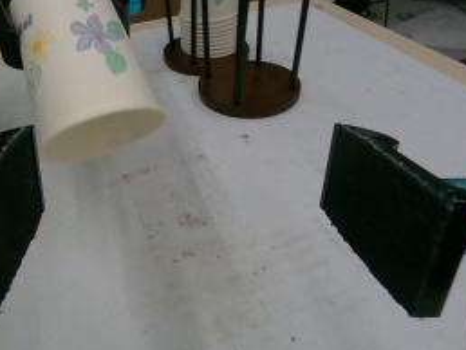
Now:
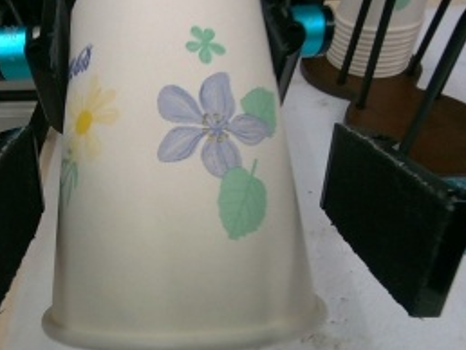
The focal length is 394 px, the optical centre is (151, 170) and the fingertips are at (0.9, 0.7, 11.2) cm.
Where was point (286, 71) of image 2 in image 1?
[124, 15]
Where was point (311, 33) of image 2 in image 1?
out of view
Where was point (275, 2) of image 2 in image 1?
out of view
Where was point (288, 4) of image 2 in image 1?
out of view
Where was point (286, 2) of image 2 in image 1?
out of view
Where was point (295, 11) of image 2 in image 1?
out of view
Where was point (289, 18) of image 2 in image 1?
out of view
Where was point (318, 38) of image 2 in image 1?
[138, 2]
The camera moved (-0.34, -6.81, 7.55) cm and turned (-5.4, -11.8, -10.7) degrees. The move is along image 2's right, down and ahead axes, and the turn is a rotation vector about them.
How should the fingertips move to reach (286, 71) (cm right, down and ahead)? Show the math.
Same point in image 1: (124, 15)
Lens distortion: small
With the camera's turn undone = (124, 15) rotated by (5.4, 11.8, 10.7) degrees = (241, -27)
Parallax in y = -27 - 71 = -98 px
Pixels from centre = -27 - 170 = -197 px
Depth = (focal length * move down - pixels from centre * move ahead) / parallax = (394 * (-6.81) - (-197) * 7.55) / (-98) = (-2683.14 - (-1487.35)) / (-98) = -1195.79 / (-98) = 12.2 cm
Right of the camera = (x - centre x) * depth / focal length = (286 - 151) * 12.2 / 394 = 4.2 cm
Down from the camera = (y - centre y) * depth / focal length = (71 - 170) * 12.2 / 394 = -3.1 cm
From the fingertips = (right, down, depth) - fingertips = (4.2, -3.1, 12.2) - (0.9, 0.7, 11.2) = (3.3, -3.8, 1.0) cm
Would the fingertips close on that exact spot? no
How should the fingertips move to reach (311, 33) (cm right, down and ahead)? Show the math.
Same point in image 1: out of view, so can't triangulate
Depth by eye: about 11.8 cm
Right of the camera = (x - centre x) * depth / focal length = (311 - 151) * 11.8 / 394 = 4.8 cm
Down from the camera = (y - centre y) * depth / focal length = (33 - 170) * 11.8 / 394 = -4.1 cm
From the fingertips = (right, down, depth) - fingertips = (4.8, -4.1, 11.8) - (0.9, 0.7, 11.2) = (3.9, -4.8, 0.6) cm
Would the fingertips close on that exact spot? no
